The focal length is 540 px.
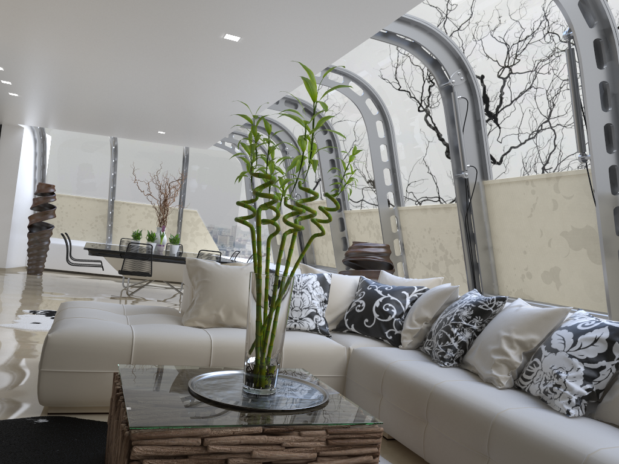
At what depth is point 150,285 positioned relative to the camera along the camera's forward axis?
11093mm

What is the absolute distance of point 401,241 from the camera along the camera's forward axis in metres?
6.73

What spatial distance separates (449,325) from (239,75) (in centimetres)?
389

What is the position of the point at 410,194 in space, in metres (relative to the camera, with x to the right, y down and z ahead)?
(1.22, -0.45, 6.46)

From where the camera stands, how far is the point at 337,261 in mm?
8094

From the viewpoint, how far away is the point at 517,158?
15.7ft

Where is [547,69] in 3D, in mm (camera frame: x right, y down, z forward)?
(1920, -1311, 4316)

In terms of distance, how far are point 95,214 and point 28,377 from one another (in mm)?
9134

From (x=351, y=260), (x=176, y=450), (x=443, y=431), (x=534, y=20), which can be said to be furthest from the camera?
(x=351, y=260)

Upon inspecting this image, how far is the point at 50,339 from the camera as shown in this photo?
2.92 metres

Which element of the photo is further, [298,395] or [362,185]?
[362,185]

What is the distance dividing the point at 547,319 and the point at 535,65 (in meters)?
2.55

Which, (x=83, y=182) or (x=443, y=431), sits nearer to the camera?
(x=443, y=431)

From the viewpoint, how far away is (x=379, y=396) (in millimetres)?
3175

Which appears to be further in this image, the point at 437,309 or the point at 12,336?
the point at 12,336

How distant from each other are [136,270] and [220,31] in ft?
16.0

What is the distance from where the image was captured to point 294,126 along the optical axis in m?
8.97

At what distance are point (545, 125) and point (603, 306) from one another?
1521 millimetres

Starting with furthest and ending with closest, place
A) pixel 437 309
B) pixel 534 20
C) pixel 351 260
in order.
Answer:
pixel 351 260
pixel 534 20
pixel 437 309

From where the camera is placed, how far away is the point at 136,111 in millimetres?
8214

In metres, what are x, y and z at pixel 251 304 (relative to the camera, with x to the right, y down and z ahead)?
(-0.25, 0.31, 2.33)

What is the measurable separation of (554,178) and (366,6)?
204 cm

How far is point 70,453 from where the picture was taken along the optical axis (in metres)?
2.47
